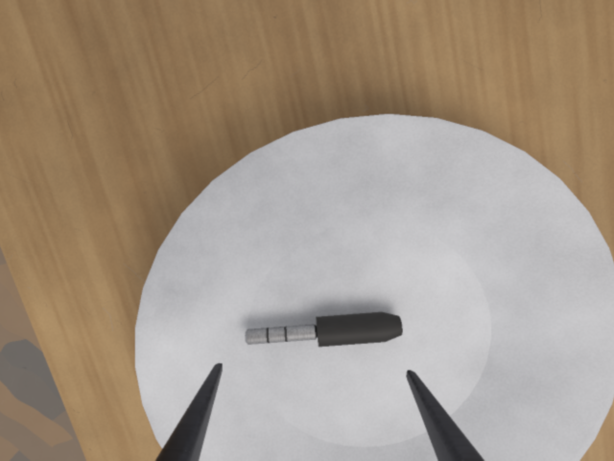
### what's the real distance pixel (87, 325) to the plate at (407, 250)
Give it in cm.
The distance is about 14.4 cm.

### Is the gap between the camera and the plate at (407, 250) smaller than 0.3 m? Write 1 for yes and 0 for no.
1

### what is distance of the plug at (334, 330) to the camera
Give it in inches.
It's roughly 6.4 in from the lens.

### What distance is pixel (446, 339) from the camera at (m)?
Pixel (446, 339) sits about 0.177 m away.

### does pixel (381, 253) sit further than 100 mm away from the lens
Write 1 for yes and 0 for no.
1

